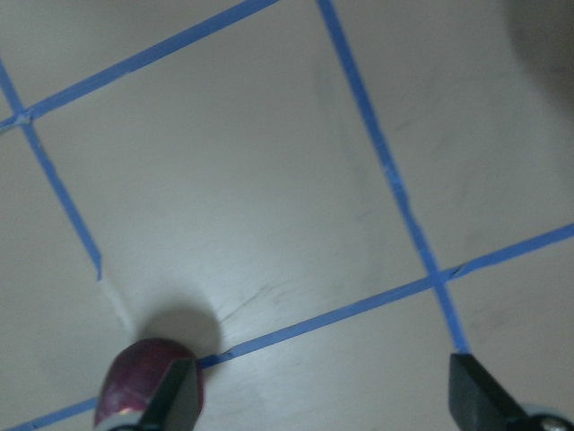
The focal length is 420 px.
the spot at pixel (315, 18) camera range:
28.6 centimetres.
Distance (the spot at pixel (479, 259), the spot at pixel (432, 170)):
7.7 centimetres.
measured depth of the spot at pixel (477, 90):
28.9 centimetres.
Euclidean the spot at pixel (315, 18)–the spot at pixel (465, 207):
17.2 centimetres.
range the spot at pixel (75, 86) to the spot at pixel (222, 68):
11.1 centimetres.
